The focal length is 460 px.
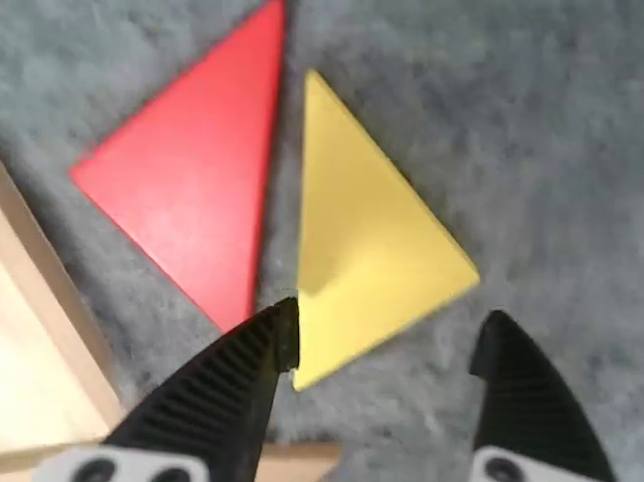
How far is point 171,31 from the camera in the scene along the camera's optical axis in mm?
112

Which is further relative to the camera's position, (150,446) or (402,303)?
(402,303)

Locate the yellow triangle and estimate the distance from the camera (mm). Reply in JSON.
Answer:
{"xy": [368, 236], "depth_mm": 131}

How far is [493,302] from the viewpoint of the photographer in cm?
14.3

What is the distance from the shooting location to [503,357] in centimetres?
10.2

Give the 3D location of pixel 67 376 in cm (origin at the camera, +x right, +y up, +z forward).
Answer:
(-8.9, -4.7, 16.1)

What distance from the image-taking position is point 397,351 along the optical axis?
15.4cm

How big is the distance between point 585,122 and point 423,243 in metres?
0.05

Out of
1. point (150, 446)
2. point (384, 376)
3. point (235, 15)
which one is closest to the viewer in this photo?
point (150, 446)

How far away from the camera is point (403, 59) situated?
0.368 ft

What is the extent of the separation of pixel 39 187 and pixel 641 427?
0.22 meters

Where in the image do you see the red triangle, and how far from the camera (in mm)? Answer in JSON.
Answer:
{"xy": [192, 191], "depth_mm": 125}

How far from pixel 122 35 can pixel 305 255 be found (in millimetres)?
74

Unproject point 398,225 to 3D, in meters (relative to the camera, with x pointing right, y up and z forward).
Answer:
(0.021, 0.004, 0.128)

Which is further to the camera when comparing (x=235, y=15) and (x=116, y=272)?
(x=116, y=272)

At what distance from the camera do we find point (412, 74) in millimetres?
114

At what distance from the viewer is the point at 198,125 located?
116 millimetres

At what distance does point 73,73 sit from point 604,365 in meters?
0.18

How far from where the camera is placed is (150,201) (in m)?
0.13
